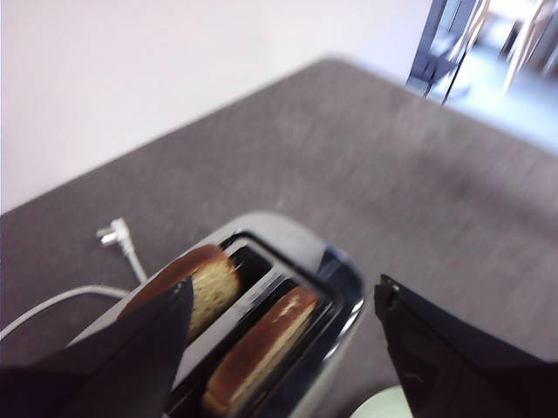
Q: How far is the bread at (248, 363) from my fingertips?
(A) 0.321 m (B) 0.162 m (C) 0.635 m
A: (B)
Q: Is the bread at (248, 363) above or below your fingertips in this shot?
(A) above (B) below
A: (B)
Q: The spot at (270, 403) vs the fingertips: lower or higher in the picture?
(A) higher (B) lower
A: (B)
